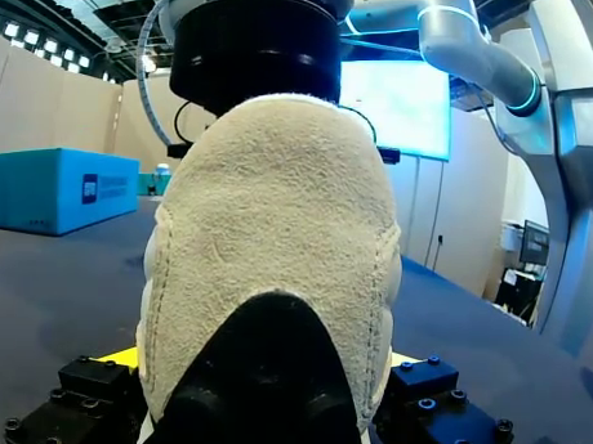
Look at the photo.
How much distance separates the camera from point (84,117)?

189.2 cm.

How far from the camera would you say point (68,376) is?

4.8 cm.

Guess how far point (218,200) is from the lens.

6.3 cm.

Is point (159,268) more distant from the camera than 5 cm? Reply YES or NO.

YES.

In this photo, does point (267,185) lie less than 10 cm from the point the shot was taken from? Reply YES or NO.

YES.

